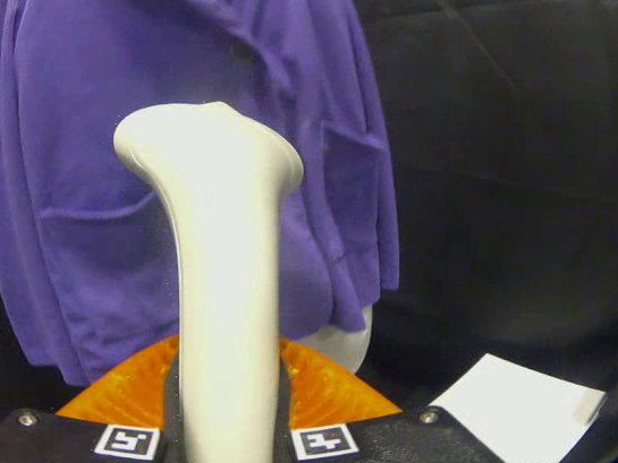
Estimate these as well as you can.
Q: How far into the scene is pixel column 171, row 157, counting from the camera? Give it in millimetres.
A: Approximately 130 millimetres.
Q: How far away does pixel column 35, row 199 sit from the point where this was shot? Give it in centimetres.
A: Looks like 24 centimetres.
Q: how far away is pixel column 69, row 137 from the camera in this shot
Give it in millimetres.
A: That's 238 millimetres.
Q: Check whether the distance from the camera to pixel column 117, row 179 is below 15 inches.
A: yes
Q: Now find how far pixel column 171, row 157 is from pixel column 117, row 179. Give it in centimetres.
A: I get 17 centimetres.
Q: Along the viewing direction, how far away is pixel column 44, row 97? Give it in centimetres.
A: The depth is 22 centimetres.
